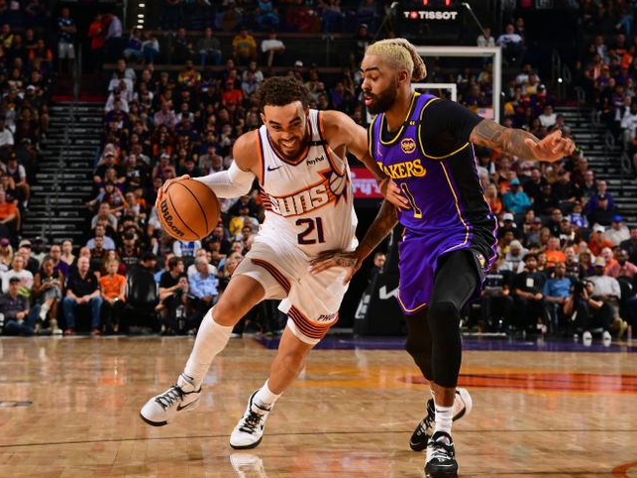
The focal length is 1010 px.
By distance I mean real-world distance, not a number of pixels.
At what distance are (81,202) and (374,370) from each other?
10906mm

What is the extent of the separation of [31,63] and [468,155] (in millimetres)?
17439

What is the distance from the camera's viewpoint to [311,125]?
491 cm

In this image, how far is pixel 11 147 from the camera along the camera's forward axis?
18.2 metres

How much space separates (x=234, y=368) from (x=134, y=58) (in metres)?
13.2

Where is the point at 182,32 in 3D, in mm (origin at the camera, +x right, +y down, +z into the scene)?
(-2862, -4356, 21313)

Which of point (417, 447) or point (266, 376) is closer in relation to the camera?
point (417, 447)

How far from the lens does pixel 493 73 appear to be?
13.9 meters

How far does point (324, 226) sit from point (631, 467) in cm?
179

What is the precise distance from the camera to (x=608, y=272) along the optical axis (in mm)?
15386

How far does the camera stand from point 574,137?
837 inches

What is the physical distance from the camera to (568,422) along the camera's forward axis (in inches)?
227

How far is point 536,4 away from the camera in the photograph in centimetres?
2387

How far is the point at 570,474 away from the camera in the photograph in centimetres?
420

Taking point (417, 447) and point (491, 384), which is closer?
point (417, 447)

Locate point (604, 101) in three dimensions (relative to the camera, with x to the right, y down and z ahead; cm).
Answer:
(611, -293, 2177)

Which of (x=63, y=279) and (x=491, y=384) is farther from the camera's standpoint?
(x=63, y=279)

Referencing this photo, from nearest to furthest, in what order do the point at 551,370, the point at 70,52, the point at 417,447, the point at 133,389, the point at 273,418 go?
the point at 417,447
the point at 273,418
the point at 133,389
the point at 551,370
the point at 70,52

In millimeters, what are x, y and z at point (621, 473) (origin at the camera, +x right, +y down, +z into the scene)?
(1253, 969, 4222)

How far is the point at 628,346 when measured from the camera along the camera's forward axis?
12.9 metres

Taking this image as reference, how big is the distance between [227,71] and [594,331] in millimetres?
9366

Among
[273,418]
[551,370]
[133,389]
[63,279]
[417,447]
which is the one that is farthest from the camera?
[63,279]

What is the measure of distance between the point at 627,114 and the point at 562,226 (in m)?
5.77
